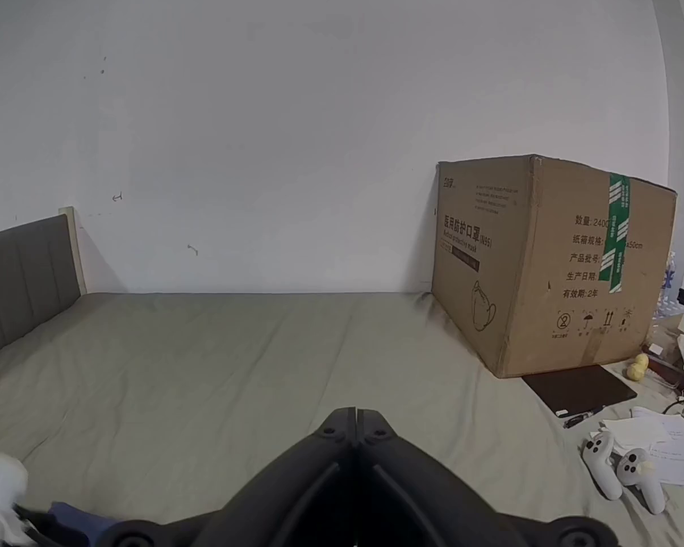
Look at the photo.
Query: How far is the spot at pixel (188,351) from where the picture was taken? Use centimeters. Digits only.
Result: 76.0
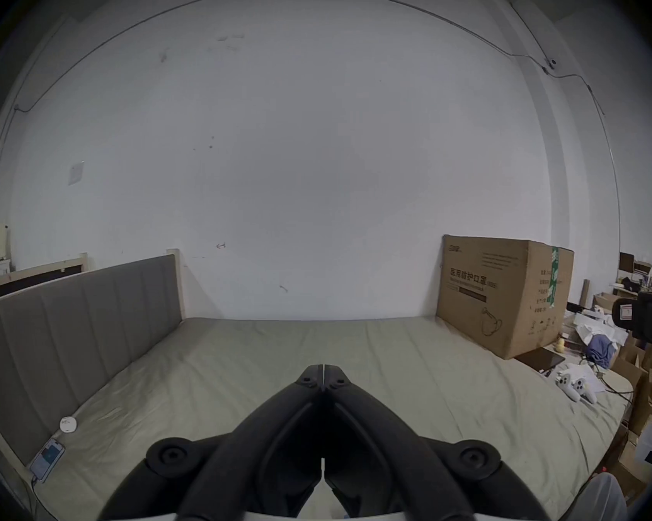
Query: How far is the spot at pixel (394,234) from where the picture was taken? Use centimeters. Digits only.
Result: 116.8
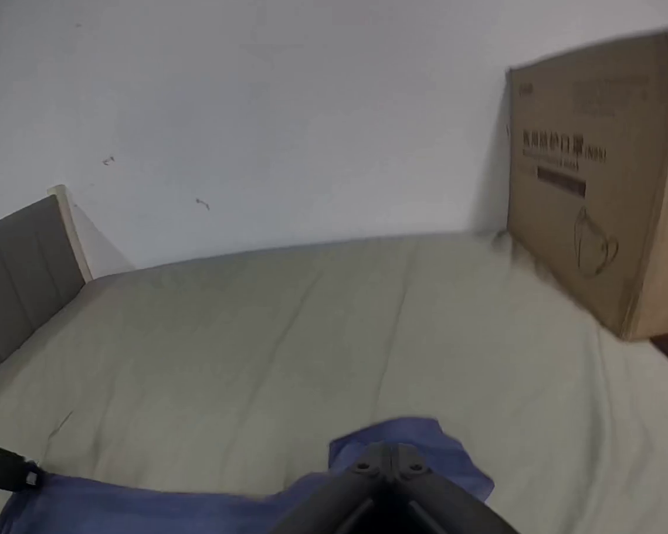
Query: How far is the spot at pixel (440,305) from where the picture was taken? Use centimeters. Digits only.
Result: 57.1
